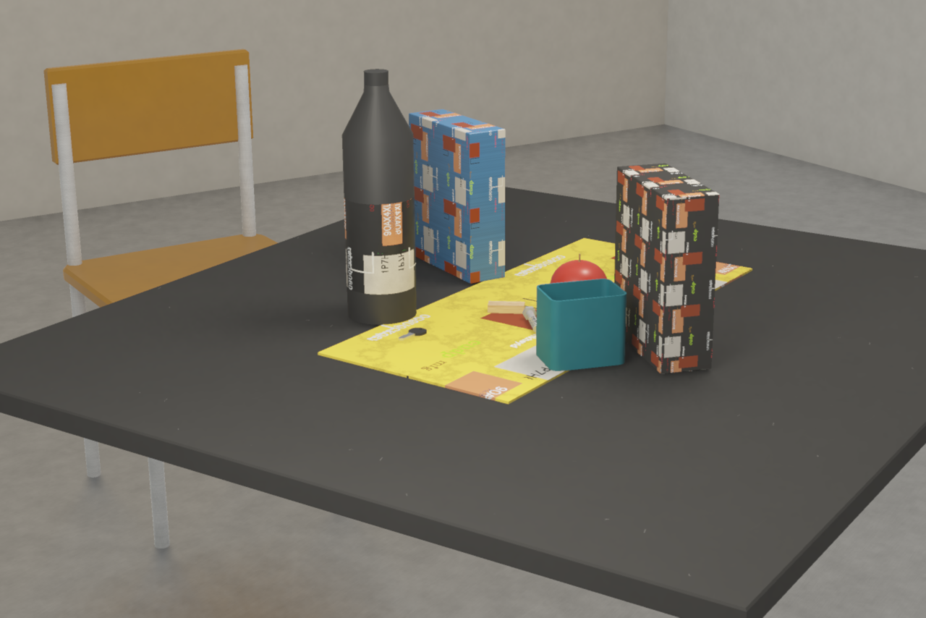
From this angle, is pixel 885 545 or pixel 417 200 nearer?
pixel 417 200

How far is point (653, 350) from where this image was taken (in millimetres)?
1771

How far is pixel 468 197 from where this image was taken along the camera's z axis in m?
2.051

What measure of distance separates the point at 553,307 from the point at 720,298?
1.208ft

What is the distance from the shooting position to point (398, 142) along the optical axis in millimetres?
1863

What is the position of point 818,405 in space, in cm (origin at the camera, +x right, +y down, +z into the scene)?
(38.6, 10.5, 167.0)

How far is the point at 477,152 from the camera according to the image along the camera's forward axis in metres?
2.034

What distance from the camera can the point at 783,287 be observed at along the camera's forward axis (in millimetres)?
2070

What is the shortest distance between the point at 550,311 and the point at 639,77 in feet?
15.865

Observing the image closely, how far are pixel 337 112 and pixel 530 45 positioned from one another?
88.6 cm

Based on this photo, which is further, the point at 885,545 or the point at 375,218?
the point at 885,545

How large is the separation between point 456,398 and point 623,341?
21.8cm

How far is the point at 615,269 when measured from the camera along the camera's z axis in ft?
6.142

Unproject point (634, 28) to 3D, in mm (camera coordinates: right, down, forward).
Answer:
(707, -1158, 6359)

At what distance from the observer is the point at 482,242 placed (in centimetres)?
207.7

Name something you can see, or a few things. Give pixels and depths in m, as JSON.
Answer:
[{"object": "block", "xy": [506, 307], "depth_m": 1.964}, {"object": "key", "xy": [414, 333], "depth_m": 1.886}]

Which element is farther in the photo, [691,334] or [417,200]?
[417,200]

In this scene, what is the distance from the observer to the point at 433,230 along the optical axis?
2.149m
